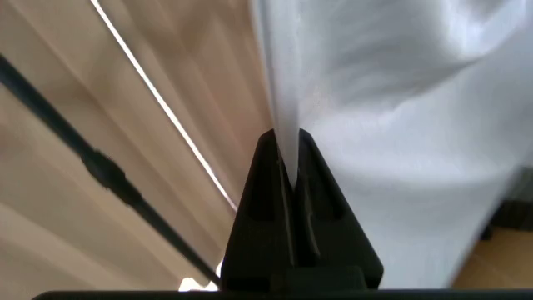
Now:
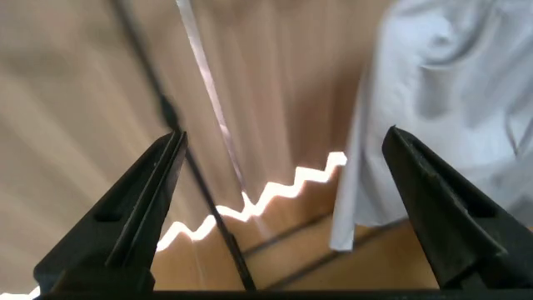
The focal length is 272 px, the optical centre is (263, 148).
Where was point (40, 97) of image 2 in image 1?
out of view
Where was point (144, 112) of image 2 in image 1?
hidden
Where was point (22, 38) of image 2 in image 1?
out of view
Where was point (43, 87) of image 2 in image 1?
out of view
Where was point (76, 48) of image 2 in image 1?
out of view
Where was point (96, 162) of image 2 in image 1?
[57, 240]
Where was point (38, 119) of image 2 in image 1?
out of view
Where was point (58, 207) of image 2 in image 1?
out of view
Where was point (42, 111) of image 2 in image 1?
out of view
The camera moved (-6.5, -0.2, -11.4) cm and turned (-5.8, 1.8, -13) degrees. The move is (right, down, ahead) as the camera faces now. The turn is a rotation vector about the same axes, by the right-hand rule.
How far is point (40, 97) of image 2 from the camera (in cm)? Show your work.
Same point in image 1: out of view, so can't triangulate
Estimated depth ≈ 56.1 cm
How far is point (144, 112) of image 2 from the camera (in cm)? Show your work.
Same point in image 1: hidden, so can't triangulate
Estimated depth ≈ 68.6 cm
